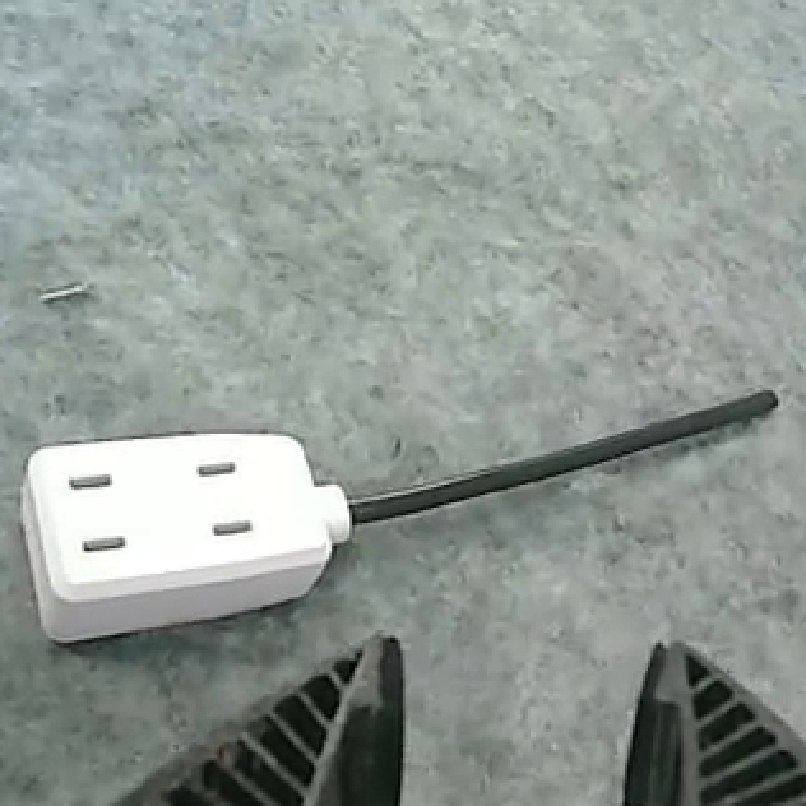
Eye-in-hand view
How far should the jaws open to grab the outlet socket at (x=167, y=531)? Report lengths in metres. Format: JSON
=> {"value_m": 0.033}
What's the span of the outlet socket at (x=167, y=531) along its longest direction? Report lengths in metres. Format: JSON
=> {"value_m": 0.058}
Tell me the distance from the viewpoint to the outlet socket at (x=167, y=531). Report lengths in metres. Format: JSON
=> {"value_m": 0.199}
